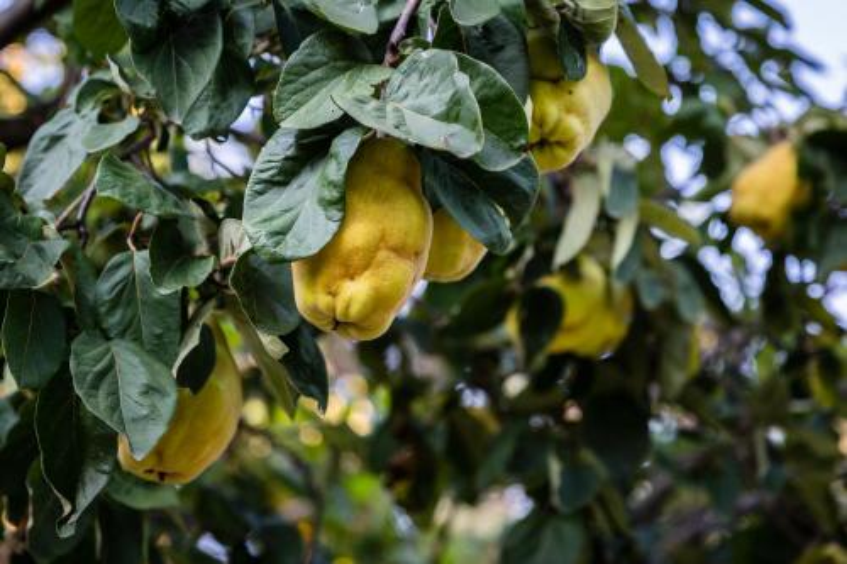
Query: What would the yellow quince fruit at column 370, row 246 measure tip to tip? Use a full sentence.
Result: Measured along its longest side, the yellow quince fruit at column 370, row 246 is about 9.5 cm.
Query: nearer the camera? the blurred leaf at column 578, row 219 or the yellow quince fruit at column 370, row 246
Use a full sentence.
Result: Of the blurred leaf at column 578, row 219 and the yellow quince fruit at column 370, row 246, the camera is closer to the yellow quince fruit.
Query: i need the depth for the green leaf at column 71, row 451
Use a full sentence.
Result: The distance between the camera and the green leaf at column 71, row 451 comes out to 97.3 cm.
